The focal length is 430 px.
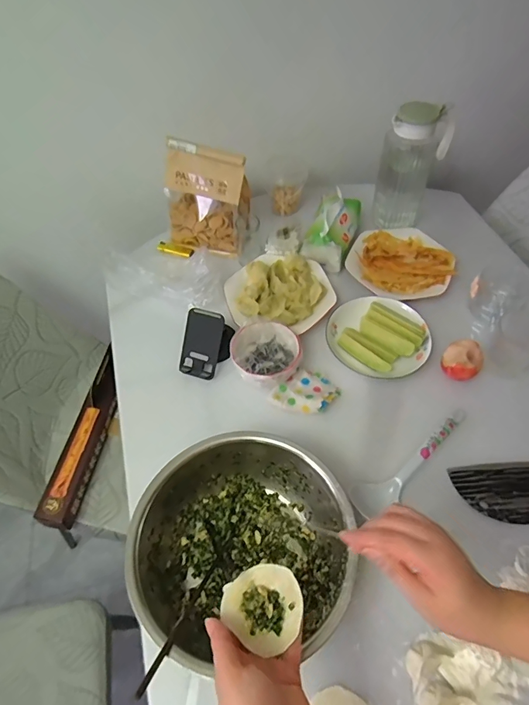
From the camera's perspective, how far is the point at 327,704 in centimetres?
49.8

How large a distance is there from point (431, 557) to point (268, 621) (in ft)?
0.534

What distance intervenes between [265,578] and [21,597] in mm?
1228

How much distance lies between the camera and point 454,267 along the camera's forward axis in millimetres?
864

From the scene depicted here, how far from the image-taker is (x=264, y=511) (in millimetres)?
617

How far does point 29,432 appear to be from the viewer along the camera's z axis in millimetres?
982

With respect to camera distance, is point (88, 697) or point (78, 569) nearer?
point (88, 697)

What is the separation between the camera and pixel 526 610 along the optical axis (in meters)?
0.360

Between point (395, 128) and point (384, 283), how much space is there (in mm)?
294

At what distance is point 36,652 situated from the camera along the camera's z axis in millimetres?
791

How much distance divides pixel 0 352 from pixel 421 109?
3.233ft

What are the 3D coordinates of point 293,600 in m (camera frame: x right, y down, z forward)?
(0.028, 0.240, 0.420)

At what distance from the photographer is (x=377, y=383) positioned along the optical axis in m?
0.734

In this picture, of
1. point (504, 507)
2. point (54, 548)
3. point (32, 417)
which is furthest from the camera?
point (54, 548)

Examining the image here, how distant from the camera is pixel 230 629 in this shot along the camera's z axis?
0.399 metres

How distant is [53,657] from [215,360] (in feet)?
2.033

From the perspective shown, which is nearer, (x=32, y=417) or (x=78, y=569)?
(x=32, y=417)

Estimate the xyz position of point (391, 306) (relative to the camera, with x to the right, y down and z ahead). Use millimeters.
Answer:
(239, -87, 814)

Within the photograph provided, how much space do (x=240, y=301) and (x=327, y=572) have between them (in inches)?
18.97

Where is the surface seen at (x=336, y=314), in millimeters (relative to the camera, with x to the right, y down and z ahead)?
(135, -71, 812)

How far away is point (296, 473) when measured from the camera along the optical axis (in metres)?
0.605

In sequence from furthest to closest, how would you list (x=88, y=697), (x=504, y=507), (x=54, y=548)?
1. (x=54, y=548)
2. (x=88, y=697)
3. (x=504, y=507)

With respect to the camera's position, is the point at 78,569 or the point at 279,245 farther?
the point at 78,569
